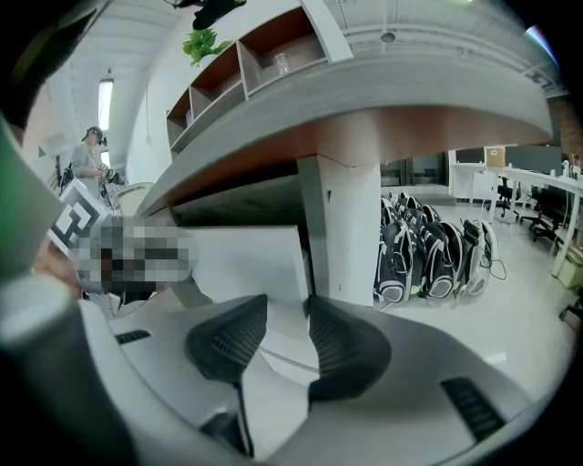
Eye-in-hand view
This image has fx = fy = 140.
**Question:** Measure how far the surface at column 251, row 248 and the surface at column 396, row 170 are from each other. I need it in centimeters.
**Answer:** 326.0cm

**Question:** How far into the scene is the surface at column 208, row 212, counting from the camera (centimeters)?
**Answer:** 13.7cm

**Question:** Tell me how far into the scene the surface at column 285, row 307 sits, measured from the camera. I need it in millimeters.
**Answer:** 106mm

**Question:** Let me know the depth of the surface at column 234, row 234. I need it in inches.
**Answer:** 4.1in

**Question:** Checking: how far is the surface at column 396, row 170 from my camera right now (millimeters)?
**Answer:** 2228mm

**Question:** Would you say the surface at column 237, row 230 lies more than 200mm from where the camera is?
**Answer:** no

